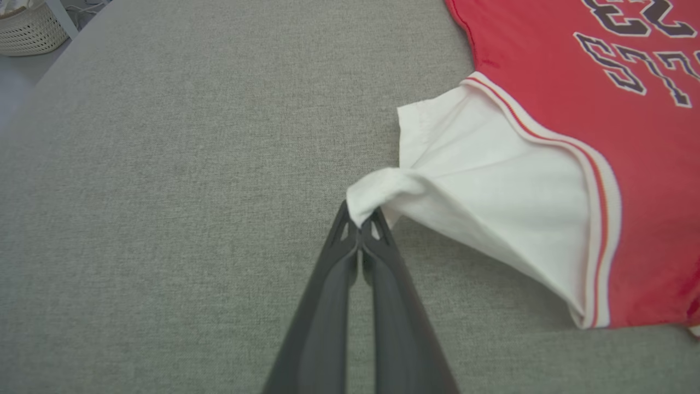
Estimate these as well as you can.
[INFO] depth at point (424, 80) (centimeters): 19
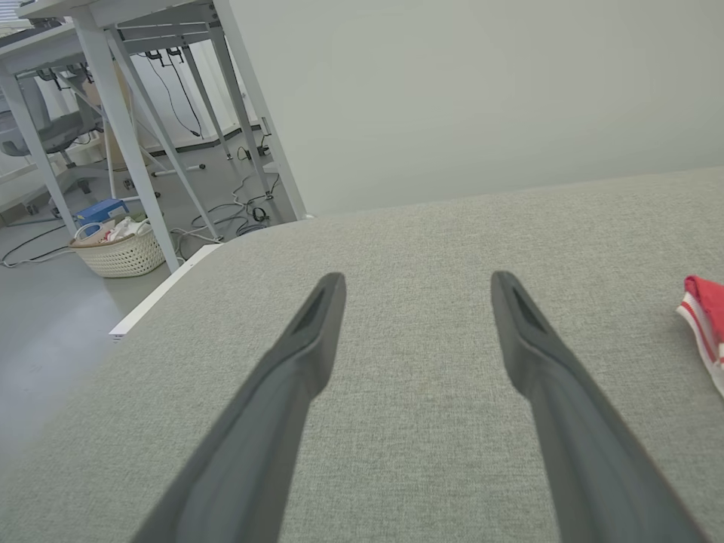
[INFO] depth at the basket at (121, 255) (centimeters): 136
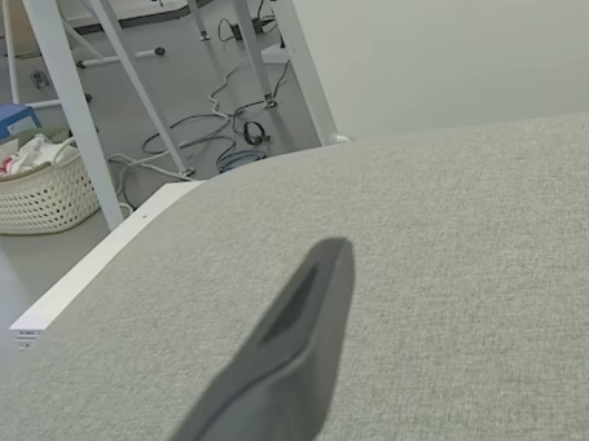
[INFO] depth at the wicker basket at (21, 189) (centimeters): 149
